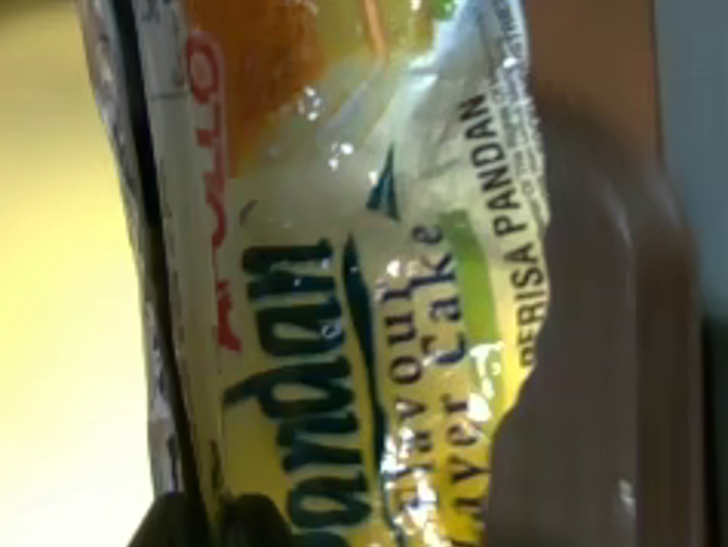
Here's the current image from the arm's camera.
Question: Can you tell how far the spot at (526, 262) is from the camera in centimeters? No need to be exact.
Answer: roughly 11 centimetres

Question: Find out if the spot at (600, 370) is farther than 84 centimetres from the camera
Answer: no

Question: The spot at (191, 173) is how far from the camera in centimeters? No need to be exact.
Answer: roughly 10 centimetres

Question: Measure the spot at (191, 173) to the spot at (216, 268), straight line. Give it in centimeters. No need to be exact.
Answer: roughly 1 centimetre

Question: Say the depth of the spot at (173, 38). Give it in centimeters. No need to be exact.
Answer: roughly 9 centimetres

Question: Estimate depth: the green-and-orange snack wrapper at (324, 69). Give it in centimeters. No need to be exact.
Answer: roughly 10 centimetres

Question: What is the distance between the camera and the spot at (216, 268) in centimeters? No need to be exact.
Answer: roughly 10 centimetres

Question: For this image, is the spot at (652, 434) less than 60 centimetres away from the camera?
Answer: yes

